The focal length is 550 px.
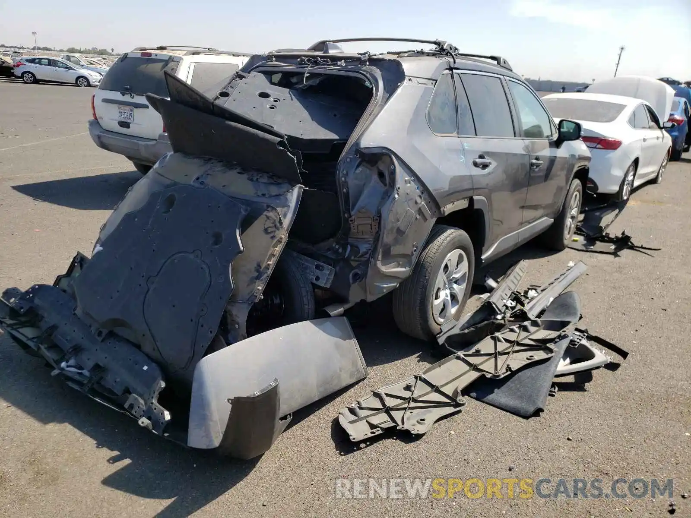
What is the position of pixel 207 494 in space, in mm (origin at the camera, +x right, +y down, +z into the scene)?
(-681, 1161, 2723)

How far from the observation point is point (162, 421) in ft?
9.14

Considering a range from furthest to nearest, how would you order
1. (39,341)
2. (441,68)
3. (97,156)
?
(97,156) > (441,68) > (39,341)

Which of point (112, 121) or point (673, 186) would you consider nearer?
point (112, 121)

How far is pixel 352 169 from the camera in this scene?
3521 millimetres

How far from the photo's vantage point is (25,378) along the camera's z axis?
3.51m

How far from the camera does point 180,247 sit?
3.30 metres

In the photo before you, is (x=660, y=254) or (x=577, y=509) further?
(x=660, y=254)

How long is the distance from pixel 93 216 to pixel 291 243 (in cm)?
431

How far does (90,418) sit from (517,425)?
253cm

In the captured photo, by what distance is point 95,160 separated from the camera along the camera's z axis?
10.6 meters

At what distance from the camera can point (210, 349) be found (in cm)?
309

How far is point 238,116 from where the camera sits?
3.40 metres

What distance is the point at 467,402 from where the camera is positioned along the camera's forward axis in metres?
3.59

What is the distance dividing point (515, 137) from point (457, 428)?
290cm

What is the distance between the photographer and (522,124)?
5.27m

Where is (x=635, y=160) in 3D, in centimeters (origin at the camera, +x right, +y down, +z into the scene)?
(484, -164, 919)

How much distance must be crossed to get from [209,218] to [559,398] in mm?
2555

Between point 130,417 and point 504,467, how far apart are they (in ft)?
6.79

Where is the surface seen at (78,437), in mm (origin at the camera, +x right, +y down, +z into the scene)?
(-1468, 983, 3037)

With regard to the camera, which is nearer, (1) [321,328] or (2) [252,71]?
(1) [321,328]

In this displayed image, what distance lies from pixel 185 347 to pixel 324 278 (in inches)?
39.7

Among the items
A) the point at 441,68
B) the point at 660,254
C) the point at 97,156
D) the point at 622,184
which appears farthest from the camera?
the point at 97,156
